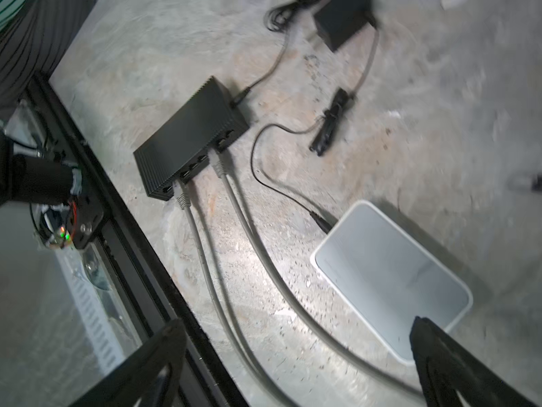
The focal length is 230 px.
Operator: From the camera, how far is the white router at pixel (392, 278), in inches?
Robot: Maybe 6.8 in.
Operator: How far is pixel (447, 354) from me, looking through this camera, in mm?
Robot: Estimated at 62 mm.
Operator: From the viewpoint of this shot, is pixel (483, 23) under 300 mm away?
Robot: yes
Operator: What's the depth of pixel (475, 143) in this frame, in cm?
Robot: It's about 16.8 cm away.
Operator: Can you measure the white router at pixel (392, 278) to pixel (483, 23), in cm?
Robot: About 22.3 cm.
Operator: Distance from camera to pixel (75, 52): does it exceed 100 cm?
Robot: no
